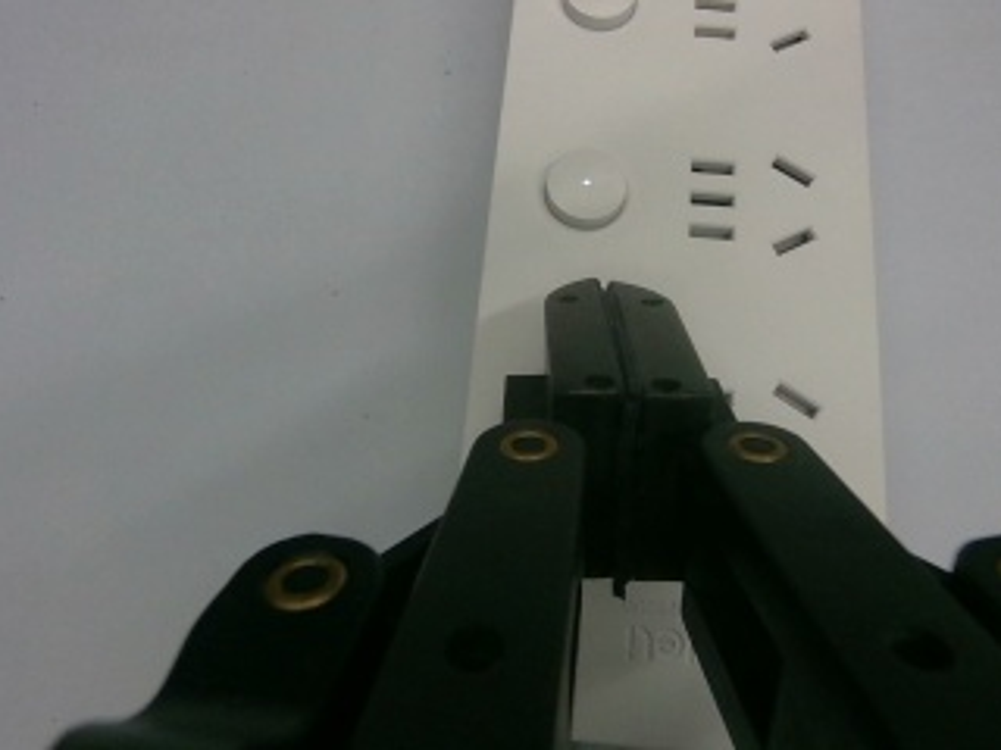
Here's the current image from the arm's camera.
The real width of the round button near (586, 185) is roughly 15 mm.
The straight-line distance between the power strip near (683, 176) and the round button near (586, 185) is 18 mm.
